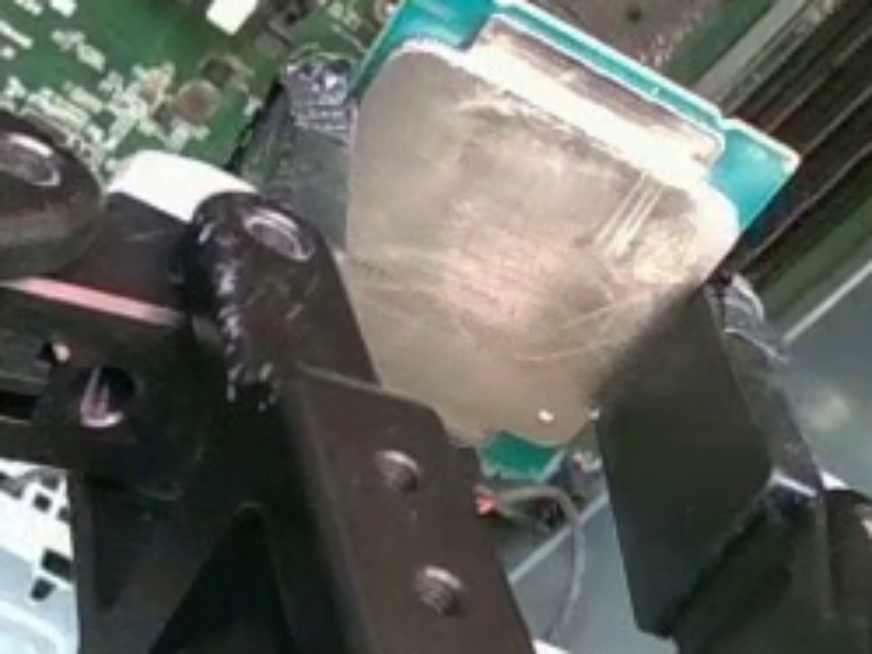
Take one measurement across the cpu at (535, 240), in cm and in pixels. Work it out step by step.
Physical span ≈ 3.9 cm
Edges: (346, 133), (660, 311)
Span in the image = sqrt((660 - 346)^2 + (311 - 133)^2) = 361 px
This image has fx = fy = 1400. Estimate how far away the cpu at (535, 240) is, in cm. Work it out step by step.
Depth = focal length * physical span / span in the image = 1400 * 3.9 / 361 = 15.1 cm
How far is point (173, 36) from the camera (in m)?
0.29
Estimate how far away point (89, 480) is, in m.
0.11
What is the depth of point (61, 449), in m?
0.11
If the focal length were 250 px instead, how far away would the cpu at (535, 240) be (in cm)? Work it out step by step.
Depth = focal length * physical span / span in the image = 250 * 3.9 / 361 = 2.7 cm
